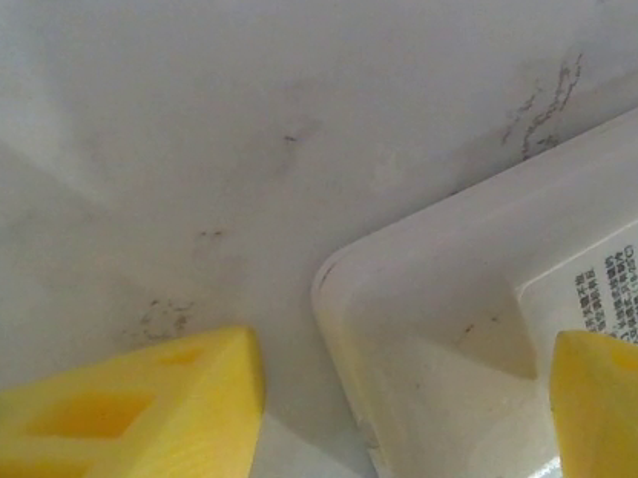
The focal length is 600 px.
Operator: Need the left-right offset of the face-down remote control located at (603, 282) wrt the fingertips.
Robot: 3.1 centimeters to the right, approximately.
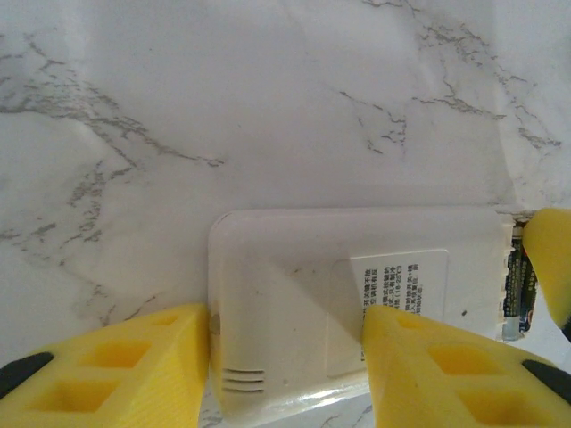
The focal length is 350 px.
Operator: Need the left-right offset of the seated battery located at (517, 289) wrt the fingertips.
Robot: 8.1 centimeters to the right, approximately.
